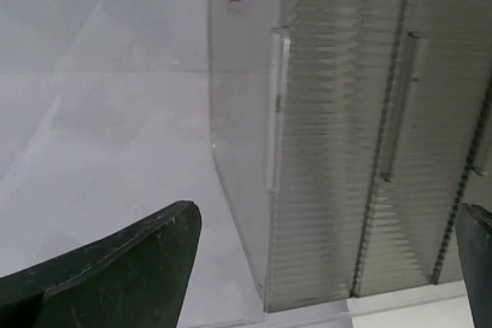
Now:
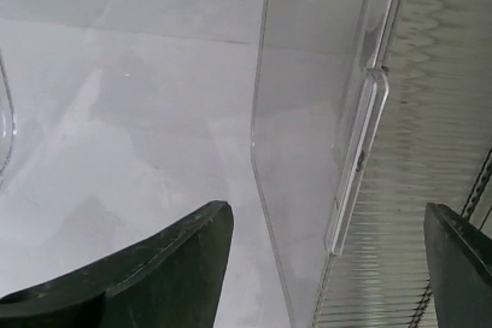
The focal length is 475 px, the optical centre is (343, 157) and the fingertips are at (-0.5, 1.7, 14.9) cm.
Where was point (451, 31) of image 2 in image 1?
out of view
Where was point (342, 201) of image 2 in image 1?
[273, 144]
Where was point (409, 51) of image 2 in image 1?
[300, 8]
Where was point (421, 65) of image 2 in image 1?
[313, 20]
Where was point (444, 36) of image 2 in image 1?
out of view
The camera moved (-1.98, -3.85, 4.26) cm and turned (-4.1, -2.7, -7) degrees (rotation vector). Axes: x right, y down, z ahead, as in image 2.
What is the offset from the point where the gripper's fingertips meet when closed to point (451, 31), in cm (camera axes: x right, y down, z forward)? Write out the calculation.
Same point in image 1: out of view, so can't triangulate
Estimated depth ≈ 13.1 cm
Right of the camera = (x - centre x) · depth / focal length = (451 - 343) · 13.1 / 475 = 3.0 cm
Down from the camera = (y - centre y) · depth / focal length = (31 - 157) · 13.1 / 475 = -3.5 cm
From the fingertips = (right, down, depth) - fingertips = (3.0, -3.5, 13.1) - (-0.5, 1.7, 14.9) = (3.5, -5.2, -1.8) cm
Between the fingers? no
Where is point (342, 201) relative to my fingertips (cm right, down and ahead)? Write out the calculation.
Same point in image 1: (273, 144)
Lens distortion: small
Corrected for the turn = (273, 144) rotated by (4.1, 2.7, 7) degrees = (300, 103)
Disparity in y = 103 - 201 = -98 px
Pixels from centre = 103 - 157 = -54 px
Depth = (focal length · move down - pixels from centre · move ahead) / disparity = (475 · (-3.85) - (-54) · 4.26) / (-98) = (-1828.75 - (-230.04)) / (-98) = -1598.71 / (-98) = 16.3 cm
Right of the camera = (x - centre x) · depth / focal length = (342 - 343) · 16.3 / 475 = 0.0 cm
Down from the camera = (y - centre y) · depth / focal length = (201 - 157) · 16.3 / 475 = 1.5 cm
From the fingertips = (right, down, depth) - fingertips = (0.0, 1.5, 16.3) - (-0.5, 1.7, 14.9) = (0.5, -0.2, 1.4) cm
Between the fingers? maybe
